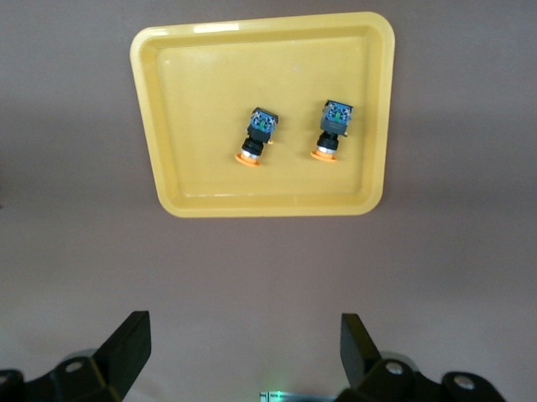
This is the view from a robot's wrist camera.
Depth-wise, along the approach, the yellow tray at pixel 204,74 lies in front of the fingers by 12.3 in.
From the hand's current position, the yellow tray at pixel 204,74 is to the left.
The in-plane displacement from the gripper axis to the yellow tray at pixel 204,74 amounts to 3.1 in left and 8.0 in up.
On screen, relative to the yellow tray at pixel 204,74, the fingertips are lower.
